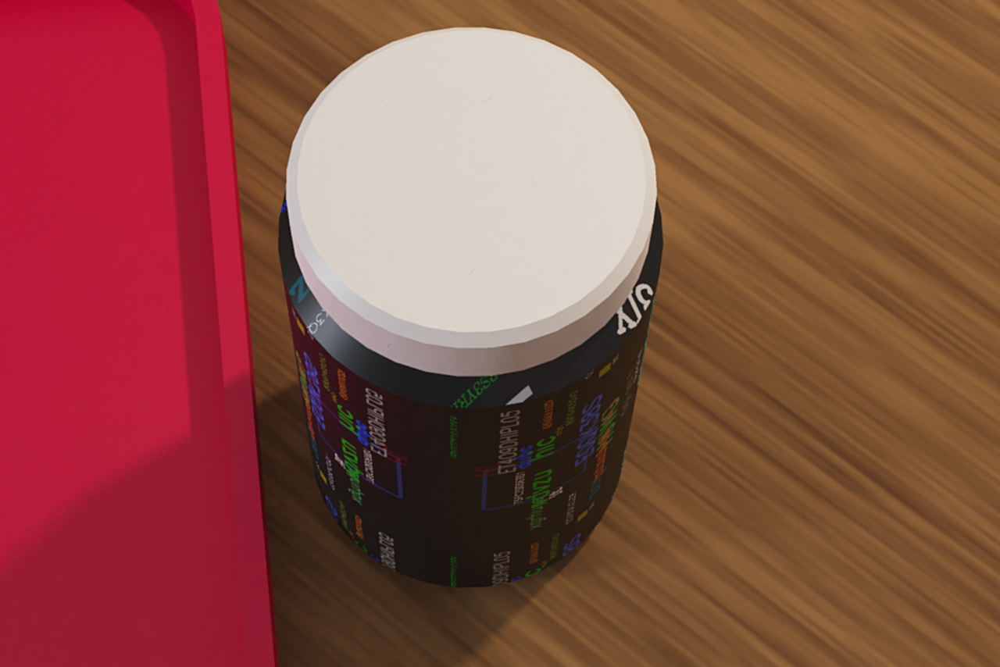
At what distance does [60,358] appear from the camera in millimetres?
466

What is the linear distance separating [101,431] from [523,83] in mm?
149

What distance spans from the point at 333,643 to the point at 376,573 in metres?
0.018

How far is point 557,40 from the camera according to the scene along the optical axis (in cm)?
51.0

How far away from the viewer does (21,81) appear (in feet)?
1.635

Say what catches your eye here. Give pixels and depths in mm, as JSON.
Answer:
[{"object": "jar", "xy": [469, 299], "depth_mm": 343}]

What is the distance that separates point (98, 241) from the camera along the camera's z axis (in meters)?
0.479

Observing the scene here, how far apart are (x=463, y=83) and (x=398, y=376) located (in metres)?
0.053

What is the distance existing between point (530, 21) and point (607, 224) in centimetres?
17.3

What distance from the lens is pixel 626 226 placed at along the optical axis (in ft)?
1.148

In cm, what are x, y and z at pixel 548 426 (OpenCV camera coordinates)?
(0.9, 1.7, 37.1)

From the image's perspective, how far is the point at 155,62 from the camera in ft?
1.645

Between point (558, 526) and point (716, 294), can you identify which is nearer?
point (558, 526)

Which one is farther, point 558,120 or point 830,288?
point 830,288

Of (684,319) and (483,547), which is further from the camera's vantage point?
(684,319)

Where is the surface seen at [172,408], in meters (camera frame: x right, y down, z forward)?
(-0.073, 0.017, 0.461)

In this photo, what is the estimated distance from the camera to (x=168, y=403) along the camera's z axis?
462 millimetres

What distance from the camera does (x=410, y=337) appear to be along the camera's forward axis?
34.2cm
